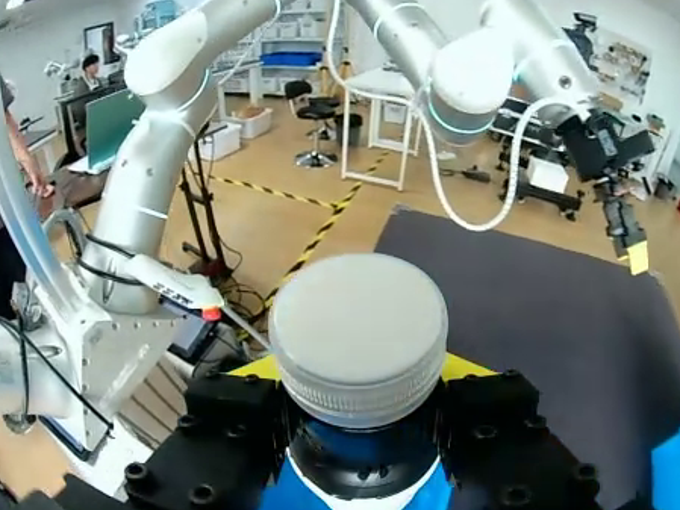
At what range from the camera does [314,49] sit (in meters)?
3.470

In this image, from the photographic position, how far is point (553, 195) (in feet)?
6.469

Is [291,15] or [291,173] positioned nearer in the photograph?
[291,173]

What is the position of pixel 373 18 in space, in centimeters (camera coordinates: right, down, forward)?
(4.3, -38.2, 41.5)

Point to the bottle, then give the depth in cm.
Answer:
[359, 333], 7.0 cm

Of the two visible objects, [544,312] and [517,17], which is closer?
[517,17]

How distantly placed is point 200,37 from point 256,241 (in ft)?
4.775

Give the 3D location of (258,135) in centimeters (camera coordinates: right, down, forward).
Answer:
(-82.1, -115.1, 291.4)

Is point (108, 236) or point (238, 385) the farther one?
point (108, 236)

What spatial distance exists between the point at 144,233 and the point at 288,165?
2152 mm

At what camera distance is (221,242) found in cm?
168.9

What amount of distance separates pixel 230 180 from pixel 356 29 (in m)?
2.700

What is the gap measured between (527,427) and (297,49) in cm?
445.5

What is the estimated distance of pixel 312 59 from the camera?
351.7cm

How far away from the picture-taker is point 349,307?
75mm

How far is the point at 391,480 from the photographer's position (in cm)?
8.5

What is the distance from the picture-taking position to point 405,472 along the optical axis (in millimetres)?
86

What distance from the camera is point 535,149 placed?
2237 millimetres
